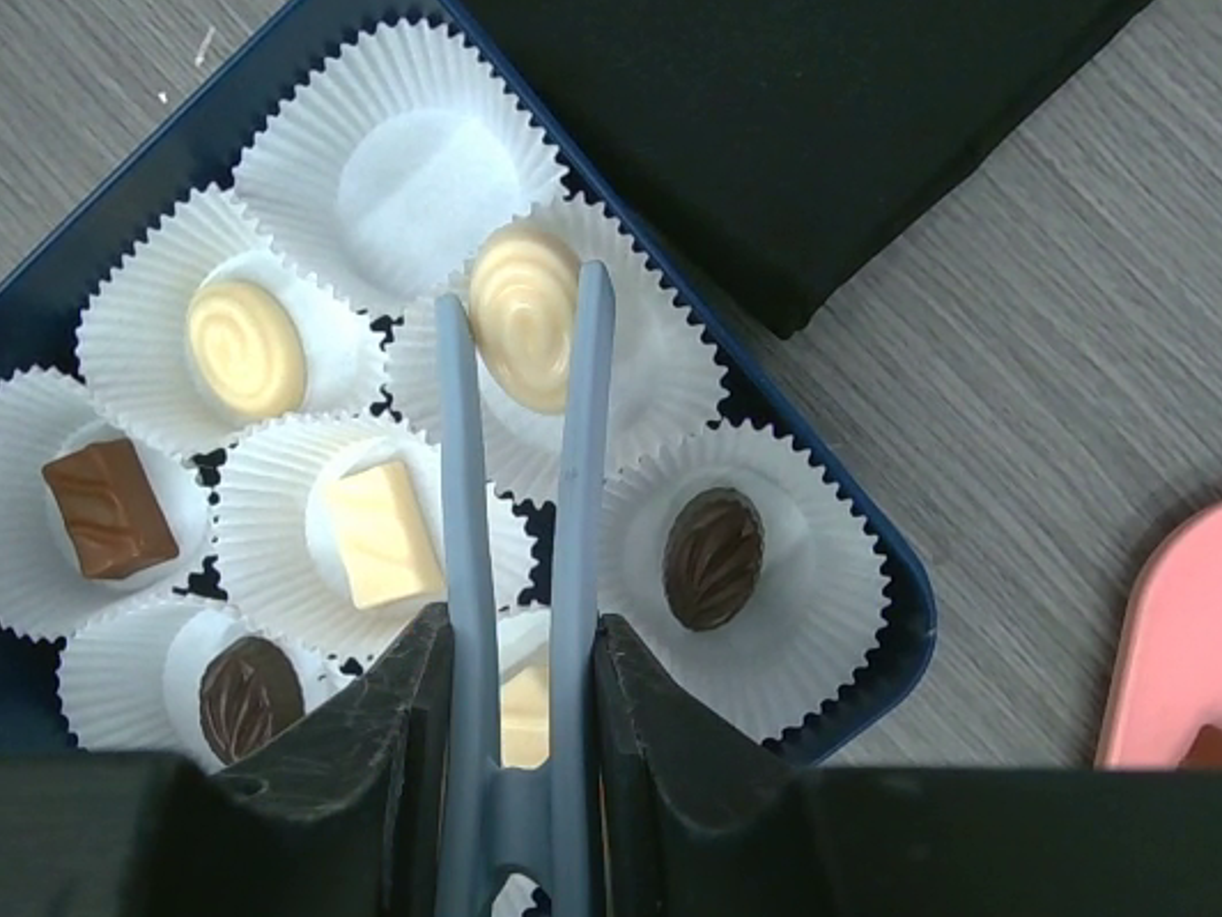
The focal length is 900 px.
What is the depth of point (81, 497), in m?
0.232
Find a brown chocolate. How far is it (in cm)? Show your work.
Location: (115, 525)
Opposite edges: (85, 449), (134, 570)
Size in pixels = √((134 - 85)² + (570 - 449)²) = 131 px
True size ≈ 3.4 cm
Distance from the camera = focal length × true size / size in pixels = 900 × 3.4 / 131 = 23.4 cm
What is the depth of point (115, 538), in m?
0.232
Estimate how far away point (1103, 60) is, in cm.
20.8
